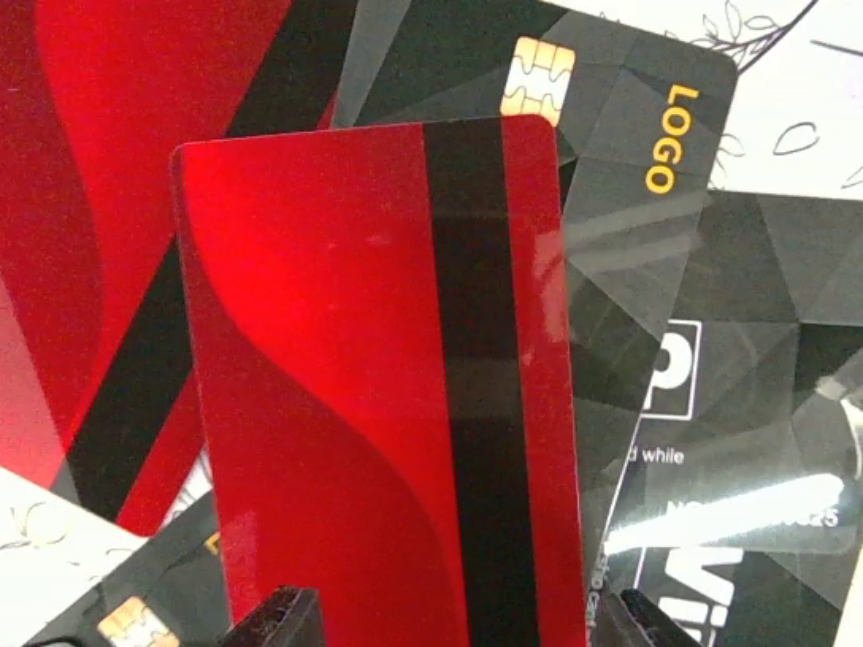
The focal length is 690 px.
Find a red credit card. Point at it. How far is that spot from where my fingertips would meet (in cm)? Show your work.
Where the fingertips would meet: at (461, 626), depth ≈ 9.5 cm
Red credit card: at (373, 238), depth ≈ 9.8 cm
Ahead = object depth − fingertip depth = 9.8 − 9.5 = 0.3 cm
Right of the fingertips ≈ -1.3 cm
Down from the fingertips ≈ -5.4 cm
Distance = √(ahead² + right² + down²) = √(0.3² + (-1.3)² + (-5.4)²) = 5.6 cm
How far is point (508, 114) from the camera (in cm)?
9.7
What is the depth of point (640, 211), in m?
0.099
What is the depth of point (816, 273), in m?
0.102
